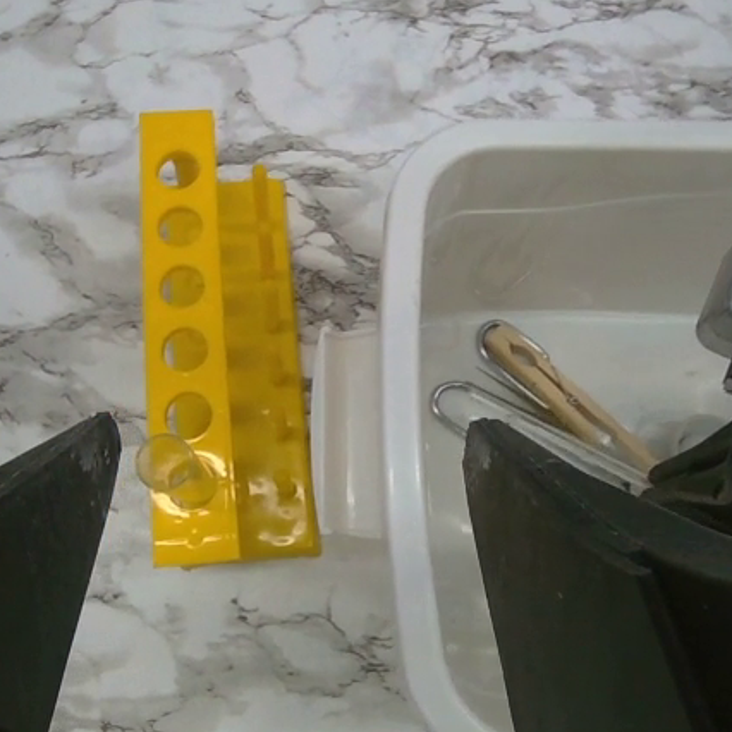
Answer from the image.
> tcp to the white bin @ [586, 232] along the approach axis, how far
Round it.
17 cm
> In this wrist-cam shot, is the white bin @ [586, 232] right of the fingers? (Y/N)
Y
